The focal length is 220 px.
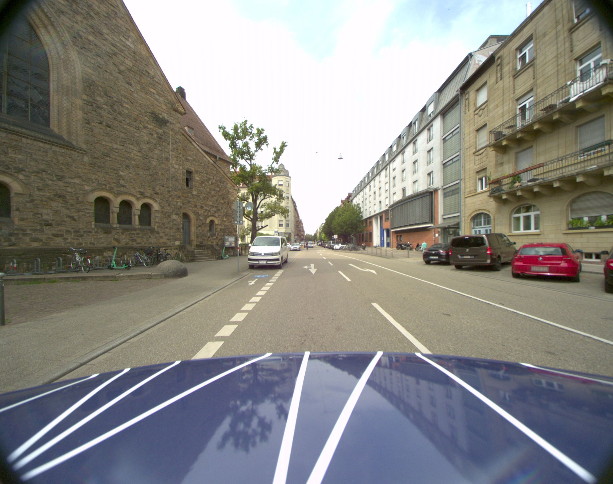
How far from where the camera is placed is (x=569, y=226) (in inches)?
467

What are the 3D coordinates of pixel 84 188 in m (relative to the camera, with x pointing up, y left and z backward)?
(2.73, 10.98, -10.60)

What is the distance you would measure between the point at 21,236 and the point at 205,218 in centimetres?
988

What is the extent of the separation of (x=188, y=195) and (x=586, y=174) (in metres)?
23.4

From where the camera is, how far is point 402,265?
15635 mm

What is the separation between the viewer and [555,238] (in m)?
12.4

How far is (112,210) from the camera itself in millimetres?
11631

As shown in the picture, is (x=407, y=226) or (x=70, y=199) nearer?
(x=70, y=199)

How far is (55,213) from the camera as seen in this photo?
31.8 feet

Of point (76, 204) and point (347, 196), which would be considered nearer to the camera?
point (76, 204)

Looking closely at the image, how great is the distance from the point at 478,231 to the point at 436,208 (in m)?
6.50

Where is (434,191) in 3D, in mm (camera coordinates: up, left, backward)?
(6175, -14648, -24914)

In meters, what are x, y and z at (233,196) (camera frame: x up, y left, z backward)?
(4.66, 7.22, -20.92)

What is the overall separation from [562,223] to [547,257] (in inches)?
264

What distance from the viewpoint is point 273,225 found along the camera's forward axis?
56.3 metres

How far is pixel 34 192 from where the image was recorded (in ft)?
30.1

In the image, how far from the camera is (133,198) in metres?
12.4

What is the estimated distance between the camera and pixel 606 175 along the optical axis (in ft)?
31.4

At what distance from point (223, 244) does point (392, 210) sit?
27649 mm

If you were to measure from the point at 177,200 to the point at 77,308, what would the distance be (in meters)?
11.1

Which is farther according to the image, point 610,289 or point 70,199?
point 70,199

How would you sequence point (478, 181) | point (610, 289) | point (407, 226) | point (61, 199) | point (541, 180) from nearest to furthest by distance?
point (610, 289), point (61, 199), point (541, 180), point (478, 181), point (407, 226)

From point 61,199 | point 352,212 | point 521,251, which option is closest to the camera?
point 521,251
